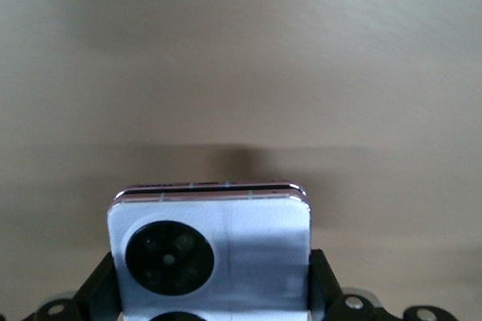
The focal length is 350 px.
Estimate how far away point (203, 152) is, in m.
0.177
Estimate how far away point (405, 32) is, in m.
0.155
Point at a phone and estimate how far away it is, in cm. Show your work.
Location: (211, 255)
Edges: (115, 264), (308, 264)
Apparent size = 308 - 115 = 193 px
Real size ~ 7.2 cm
Distance = focal length * real size / apparent size = 350 * 7.2 / 193 = 13.1 cm
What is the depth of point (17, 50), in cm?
16.2
